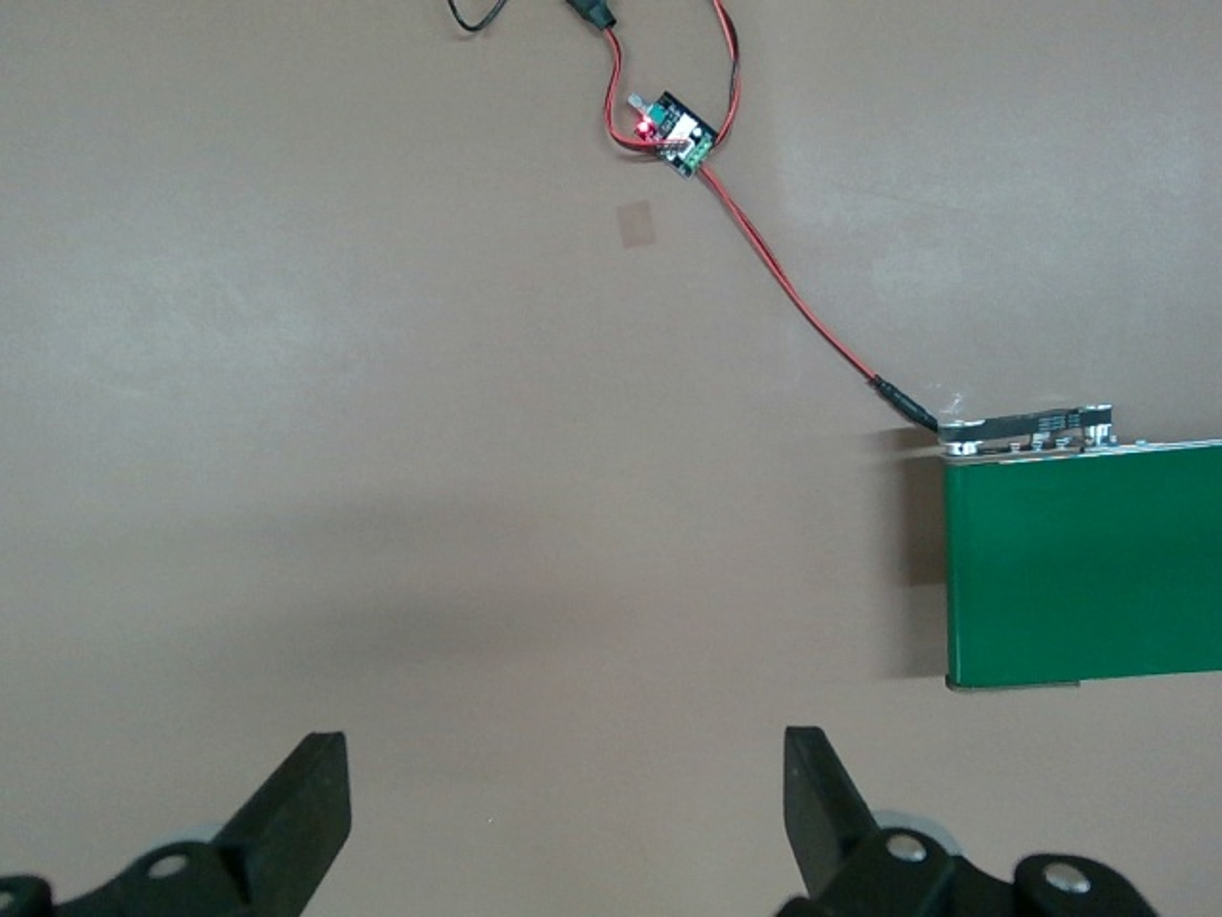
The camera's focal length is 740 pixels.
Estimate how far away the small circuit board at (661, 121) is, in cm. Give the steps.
Real span: about 6.4 cm
Endpoints: (633, 98), (705, 158)
Apparent span = sqrt((705 - 633)^2 + (158 - 98)^2) = 94 px
Distance = focal length * real span / apparent span = 740 * 6.4 / 94 = 50.4 cm
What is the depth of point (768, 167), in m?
0.510
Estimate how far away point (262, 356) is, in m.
0.543
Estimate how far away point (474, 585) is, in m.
0.559
